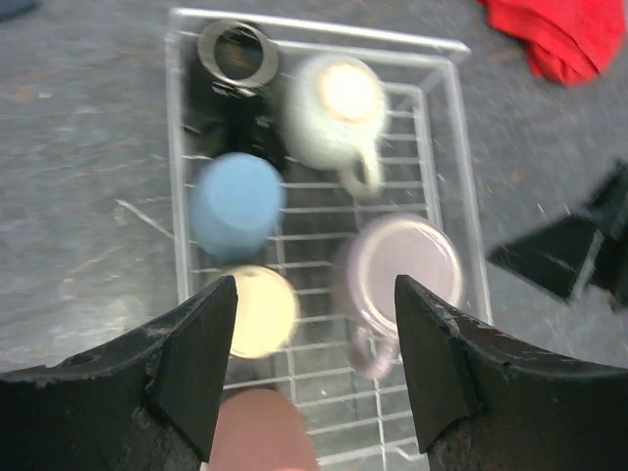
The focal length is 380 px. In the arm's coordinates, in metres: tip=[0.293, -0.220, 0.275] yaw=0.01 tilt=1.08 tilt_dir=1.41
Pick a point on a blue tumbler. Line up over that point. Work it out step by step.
Blue tumbler: pixel (238, 191)
Spot straight below the gripper: (261, 292)
Gap right in the picture ≈ -0.019 m
Gap up in the picture ≈ 0.065 m
Picture right, in the arm's axes = (cos(yaw), sin(yaw)) = (cos(0.01), sin(0.01)) = (1.000, 0.010)
Picture up, in the arm's axes = (-sin(yaw), cos(yaw)) = (-0.010, 1.000)
Move = gap right * picture right + gap up * picture up = -0.019 * (1.000, 0.010) + 0.065 * (-0.010, 1.000) = (-0.020, 0.065) m
Target = tip + move = (0.293, -0.220) + (-0.020, 0.065) = (0.273, -0.155) m
Length of the move = sqrt((-0.020)^2 + 0.065^2) = 0.068 m
Lined up already (within 0.02 m)? 0.068 >= 0.02, so no
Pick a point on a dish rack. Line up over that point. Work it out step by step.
Dish rack: pixel (358, 419)
Spot straight below the gripper: (261, 292)
Gap right in the picture ≈ 0.129 m
Gap up in the picture ≈ -0.133 m
Picture right, in the arm's axes = (cos(yaw), sin(yaw)) = (cos(0.01), sin(0.01)) = (1.000, 0.010)
Picture up, in the arm's axes = (-sin(yaw), cos(yaw)) = (-0.010, 1.000)
Move = gap right * picture right + gap up * picture up = 0.129 * (1.000, 0.010) + (-0.133) * (-0.010, 1.000) = (0.130, -0.132) m
Target = tip + move = (0.293, -0.220) + (0.130, -0.132) = (0.423, -0.352) m
Length of the move = sqrt(0.130^2 + (-0.132)^2) = 0.185 m
Lined up already (within 0.02 m)? 0.185 >= 0.02, so no
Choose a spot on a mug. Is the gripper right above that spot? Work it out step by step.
Mug: pixel (335, 102)
Spot straight below the gripper: (261, 292)
Gap right in the picture ≈ 0.054 m
Gap up in the picture ≈ 0.149 m
Picture right, in the arm's axes = (cos(yaw), sin(yaw)) = (cos(0.01), sin(0.01)) = (1.000, 0.010)
Picture up, in the arm's axes = (-sin(yaw), cos(yaw)) = (-0.010, 1.000)
Move = gap right * picture right + gap up * picture up = 0.054 * (1.000, 0.010) + 0.149 * (-0.010, 1.000) = (0.053, 0.150) m
Target = tip + move = (0.293, -0.220) + (0.053, 0.150) = (0.346, -0.070) m
Length of the move = sqrt(0.053^2 + 0.150^2) = 0.159 m
Lined up (within 0.02 m)? 0.159 >= 0.02, so no
